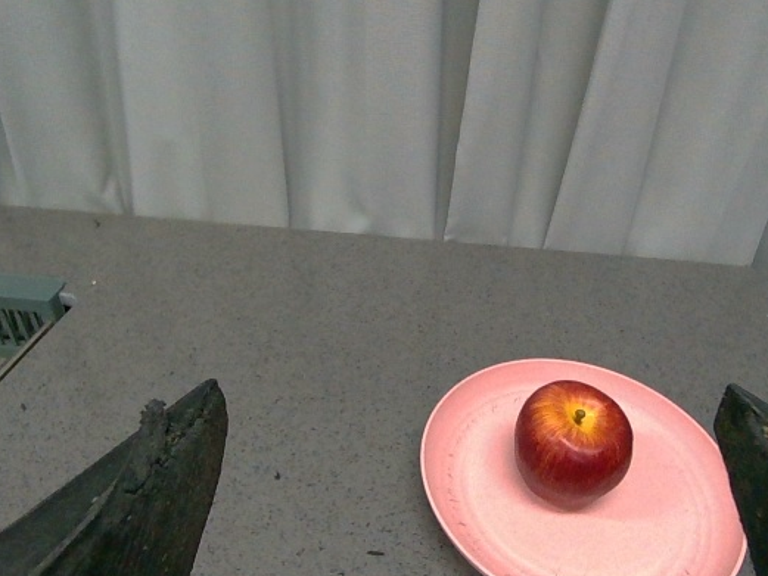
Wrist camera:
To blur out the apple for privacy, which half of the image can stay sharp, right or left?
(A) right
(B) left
(B)
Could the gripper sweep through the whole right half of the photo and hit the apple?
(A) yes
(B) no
(A)
